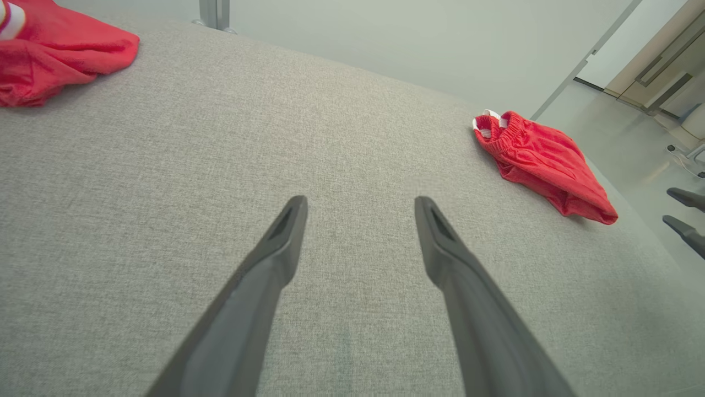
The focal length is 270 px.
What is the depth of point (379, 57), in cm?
69.4
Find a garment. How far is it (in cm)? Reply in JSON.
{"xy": [537, 155], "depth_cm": 31.4}
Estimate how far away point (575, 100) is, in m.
2.14
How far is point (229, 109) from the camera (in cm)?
24.6
